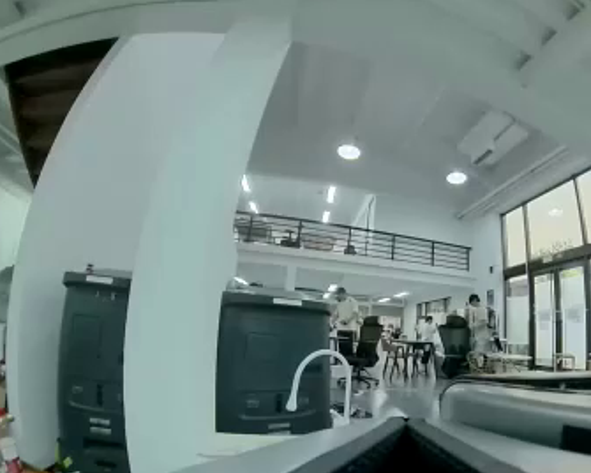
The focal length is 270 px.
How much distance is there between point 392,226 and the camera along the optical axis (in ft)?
20.832

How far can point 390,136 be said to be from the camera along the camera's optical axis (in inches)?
208.86

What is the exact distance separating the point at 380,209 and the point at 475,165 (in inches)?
99.70

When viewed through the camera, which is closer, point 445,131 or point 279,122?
point 445,131

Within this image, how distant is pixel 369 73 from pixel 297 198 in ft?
11.060

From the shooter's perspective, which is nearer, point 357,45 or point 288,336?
point 288,336

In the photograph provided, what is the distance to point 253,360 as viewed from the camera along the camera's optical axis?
1116 mm

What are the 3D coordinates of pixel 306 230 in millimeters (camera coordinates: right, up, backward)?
(247, 153, -6647)

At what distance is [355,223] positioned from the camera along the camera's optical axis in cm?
688.4

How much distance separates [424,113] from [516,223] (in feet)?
11.976

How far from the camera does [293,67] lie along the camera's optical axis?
4587 mm

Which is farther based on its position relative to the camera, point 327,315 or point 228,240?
point 327,315

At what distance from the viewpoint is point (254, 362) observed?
1113 mm

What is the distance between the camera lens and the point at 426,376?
3.945 meters

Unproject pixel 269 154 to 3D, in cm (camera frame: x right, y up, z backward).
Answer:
(-63.7, 184.5, -633.9)

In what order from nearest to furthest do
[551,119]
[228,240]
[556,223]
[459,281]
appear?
[228,240] → [551,119] → [556,223] → [459,281]

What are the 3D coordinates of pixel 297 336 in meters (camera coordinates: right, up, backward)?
(-0.009, -0.450, -1.192)

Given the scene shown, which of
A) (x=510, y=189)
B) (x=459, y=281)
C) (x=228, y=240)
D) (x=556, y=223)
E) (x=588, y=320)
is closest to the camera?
(x=228, y=240)

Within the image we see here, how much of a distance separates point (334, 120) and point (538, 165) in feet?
13.924

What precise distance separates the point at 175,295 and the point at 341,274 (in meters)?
5.525

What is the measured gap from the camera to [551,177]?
12.949ft

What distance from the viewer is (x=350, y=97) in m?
4.789

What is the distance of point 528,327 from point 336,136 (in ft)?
19.429
